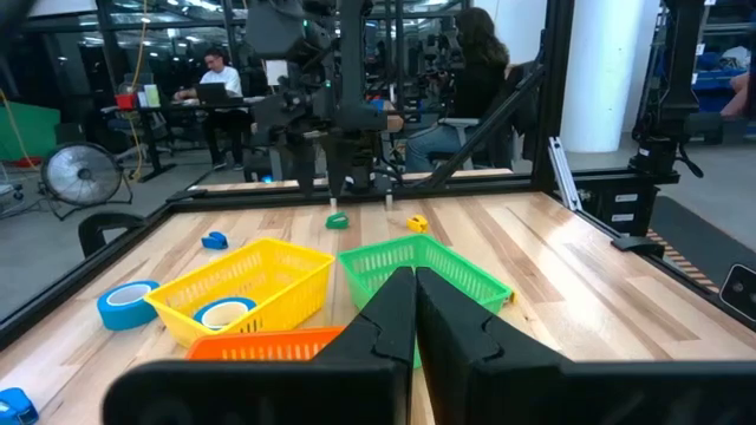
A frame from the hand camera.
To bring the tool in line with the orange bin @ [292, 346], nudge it left.
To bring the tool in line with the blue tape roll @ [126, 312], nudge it left.
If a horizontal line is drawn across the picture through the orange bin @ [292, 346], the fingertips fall above it.
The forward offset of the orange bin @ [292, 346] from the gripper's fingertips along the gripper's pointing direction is 144 mm.
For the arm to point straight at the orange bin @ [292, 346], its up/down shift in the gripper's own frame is 138 mm down.
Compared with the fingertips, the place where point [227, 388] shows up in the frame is lower.
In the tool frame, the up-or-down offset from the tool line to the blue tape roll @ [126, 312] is 172 mm down.
